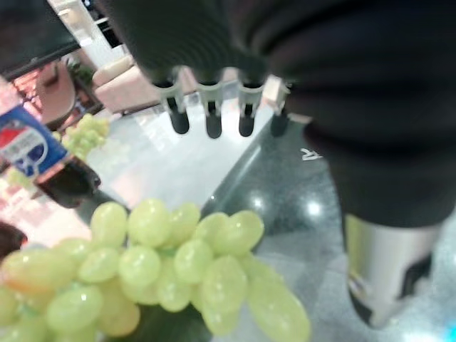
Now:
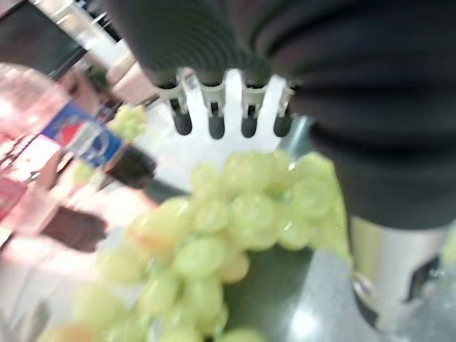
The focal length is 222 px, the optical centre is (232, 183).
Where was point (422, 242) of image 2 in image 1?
on the gripper
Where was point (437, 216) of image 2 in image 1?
on the gripper
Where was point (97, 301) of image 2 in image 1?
out of view
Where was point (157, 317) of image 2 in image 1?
out of view
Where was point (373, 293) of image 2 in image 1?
on the gripper
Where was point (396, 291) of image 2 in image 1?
on the gripper
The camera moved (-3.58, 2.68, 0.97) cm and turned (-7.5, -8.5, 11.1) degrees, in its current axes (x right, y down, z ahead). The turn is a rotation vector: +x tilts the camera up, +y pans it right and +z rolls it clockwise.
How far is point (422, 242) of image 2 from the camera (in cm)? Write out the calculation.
Match in image 1: it moves with the camera, so can't triangulate
Estimated depth ≈ 6.3 cm
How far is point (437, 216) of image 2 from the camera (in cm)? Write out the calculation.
Match in image 1: it moves with the camera, so can't triangulate
Estimated depth ≈ 5.8 cm
